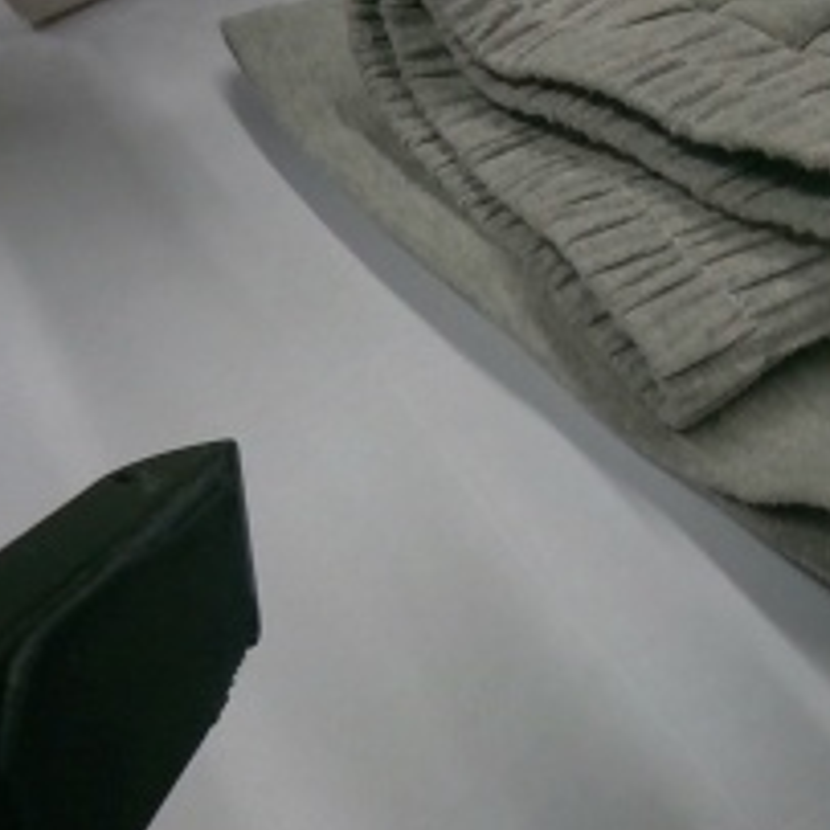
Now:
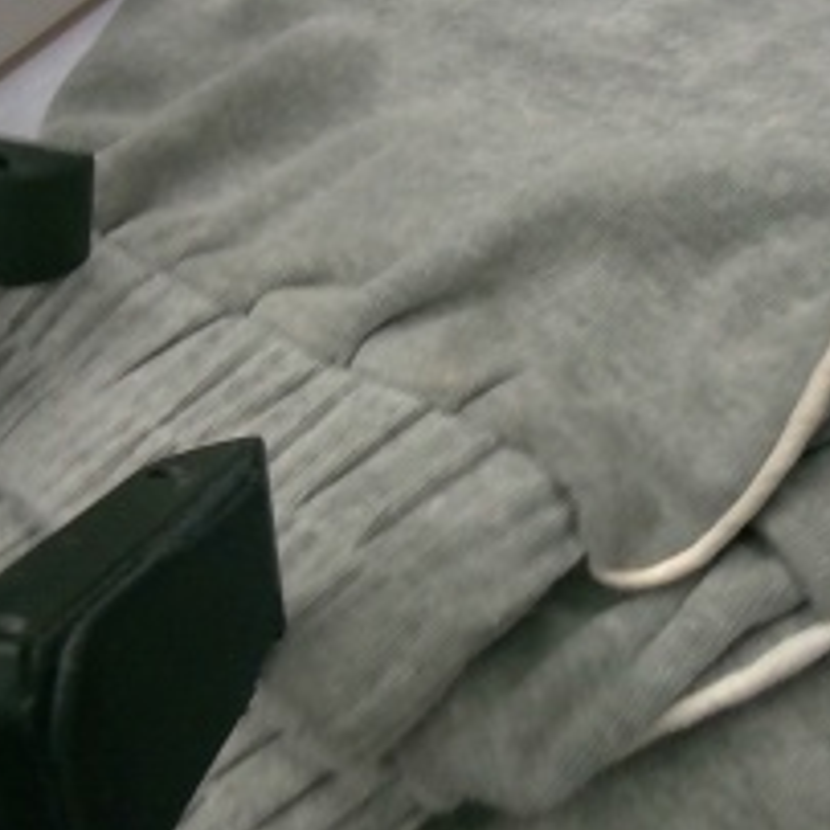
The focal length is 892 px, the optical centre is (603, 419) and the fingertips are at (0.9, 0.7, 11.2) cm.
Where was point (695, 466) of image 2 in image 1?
out of view
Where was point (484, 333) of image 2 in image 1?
out of view
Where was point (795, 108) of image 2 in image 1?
out of view
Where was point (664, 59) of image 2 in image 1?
out of view
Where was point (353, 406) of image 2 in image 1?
[819, 63]
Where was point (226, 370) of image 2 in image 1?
[710, 33]
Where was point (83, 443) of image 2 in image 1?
[612, 50]
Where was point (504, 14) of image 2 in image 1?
out of view
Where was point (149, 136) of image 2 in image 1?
out of view
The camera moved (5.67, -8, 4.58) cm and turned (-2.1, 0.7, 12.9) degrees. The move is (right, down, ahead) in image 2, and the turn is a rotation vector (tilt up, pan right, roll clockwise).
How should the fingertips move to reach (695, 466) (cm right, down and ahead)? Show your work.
Match in image 1: out of view, so can't triangulate
Estimated depth ≈ 10.8 cm
Right of the camera = (x − centre x) × depth / focal length = (695 − 603) × 10.8 / 892 = 1.1 cm
Down from the camera = (y − centre y) × depth / focal length = (466 − 419) × 10.8 / 892 = 0.6 cm
From the fingertips = (right, down, depth) − fingertips = (1.1, 0.6, 10.8) − (0.9, 0.7, 11.2) = (0.2, -0.1, -0.4) cm
If I closed now, would that point be between the fingertips? yes
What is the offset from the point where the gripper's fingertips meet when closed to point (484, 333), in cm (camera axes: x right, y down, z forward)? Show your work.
Match in image 1: out of view, so can't triangulate
Estimated depth ≈ 12.5 cm
Right of the camera = (x − centre x) × depth / focal length = (484 − 603) × 12.5 / 892 = -1.7 cm
Down from the camera = (y − centre y) × depth / focal length = (333 − 419) × 12.5 / 892 = -1.2 cm
From the fingertips = (right, down, depth) − fingertips = (-1.7, -1.2, 12.5) − (0.9, 0.7, 11.2) = (-2.6, -1.9, 1.3) cm
If I closed now, would that point be between the fingertips? no
